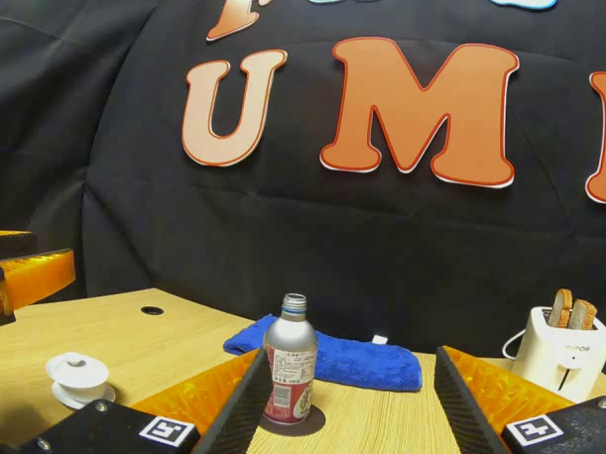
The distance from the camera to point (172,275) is 75.7 cm.
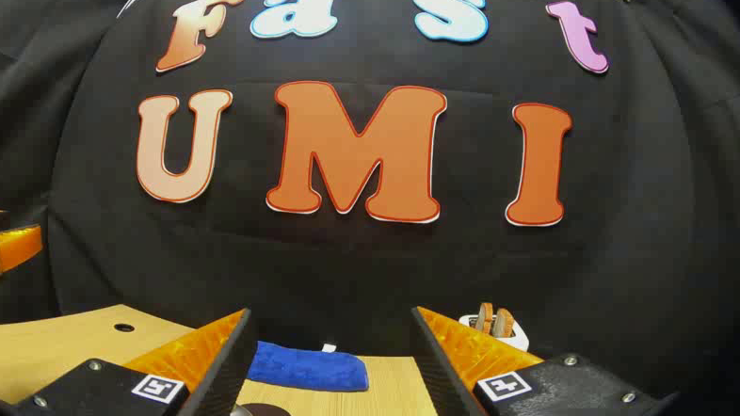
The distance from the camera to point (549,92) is 58.1 cm.
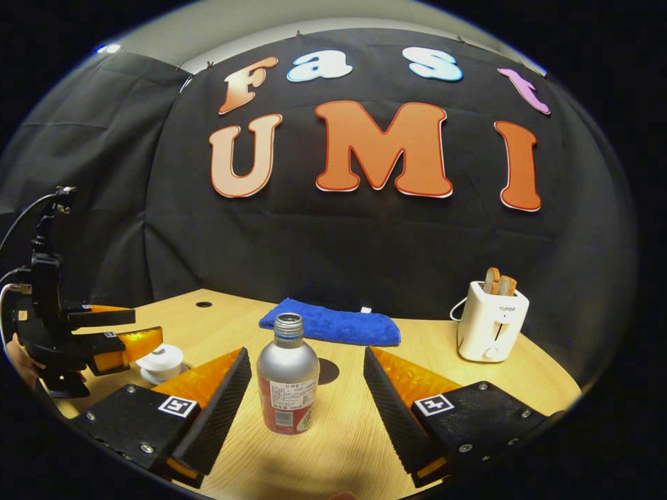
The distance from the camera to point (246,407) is 22.6 cm.
